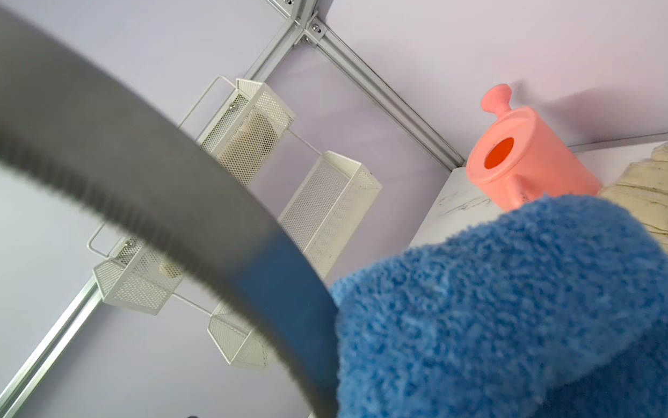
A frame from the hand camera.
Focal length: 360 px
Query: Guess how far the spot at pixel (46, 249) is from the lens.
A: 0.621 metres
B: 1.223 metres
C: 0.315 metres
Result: A
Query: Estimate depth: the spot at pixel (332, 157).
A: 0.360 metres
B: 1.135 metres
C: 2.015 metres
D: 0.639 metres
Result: D
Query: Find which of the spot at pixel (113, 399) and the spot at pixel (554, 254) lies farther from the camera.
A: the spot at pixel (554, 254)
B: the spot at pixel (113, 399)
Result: B
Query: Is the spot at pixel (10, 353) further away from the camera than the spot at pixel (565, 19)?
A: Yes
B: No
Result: A
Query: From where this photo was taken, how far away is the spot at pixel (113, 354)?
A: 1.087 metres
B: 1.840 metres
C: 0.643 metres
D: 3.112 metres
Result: C
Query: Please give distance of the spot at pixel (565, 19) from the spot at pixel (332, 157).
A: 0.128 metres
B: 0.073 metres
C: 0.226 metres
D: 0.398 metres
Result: D
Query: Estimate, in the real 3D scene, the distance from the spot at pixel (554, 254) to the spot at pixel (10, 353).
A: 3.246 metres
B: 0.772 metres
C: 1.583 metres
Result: B
